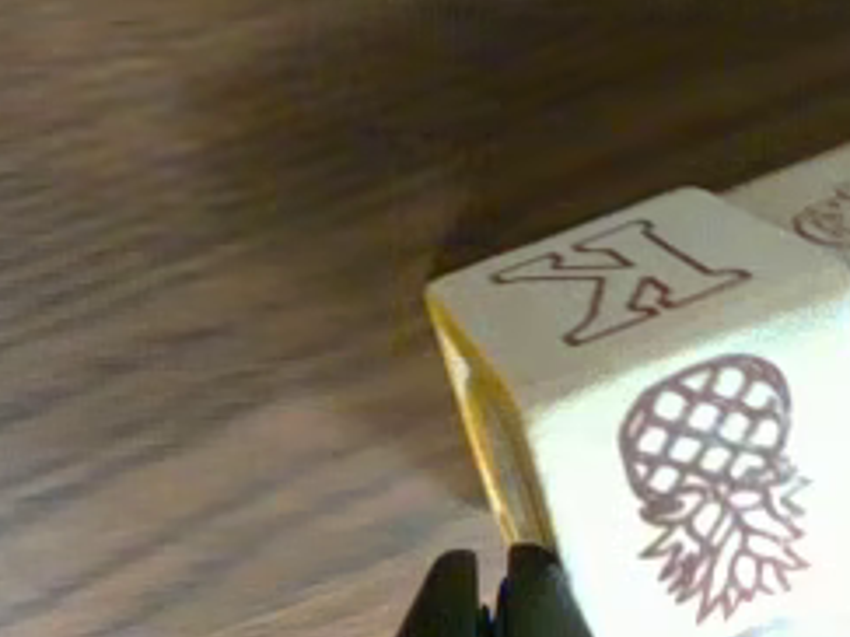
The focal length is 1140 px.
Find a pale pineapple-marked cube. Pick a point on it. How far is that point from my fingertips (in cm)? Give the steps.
Where the fingertips would meet: pixel (491, 608), depth ≈ 9.5 cm
Pale pineapple-marked cube: pixel (652, 341), depth ≈ 9.1 cm
Forward = object depth - fingertip depth = 9.1 - 9.5 = -0.4 cm
Right of the fingertips ≈ 1.3 cm
Down from the fingertips ≈ -2.3 cm
Distance = √(forward² + right² + down²) = √((-0.4)² + 1.3² + (-2.3)²) = 2.7 cm
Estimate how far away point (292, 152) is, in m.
0.106
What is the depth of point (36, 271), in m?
0.102
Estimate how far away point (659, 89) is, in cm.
11.6
